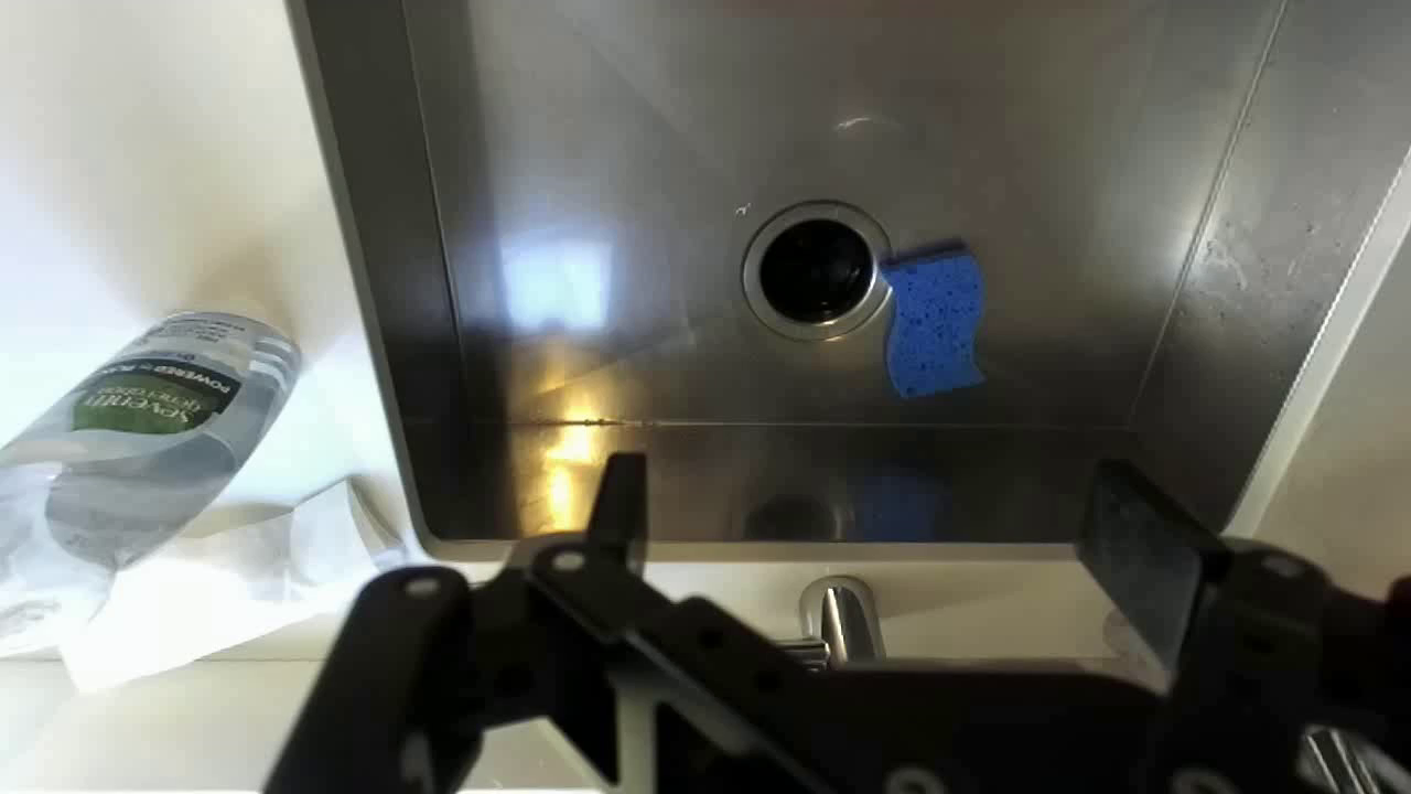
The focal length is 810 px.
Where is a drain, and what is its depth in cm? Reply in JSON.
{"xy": [816, 290], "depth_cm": 61.9}
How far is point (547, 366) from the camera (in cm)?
64.7
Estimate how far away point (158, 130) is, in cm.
39.4
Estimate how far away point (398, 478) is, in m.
0.510
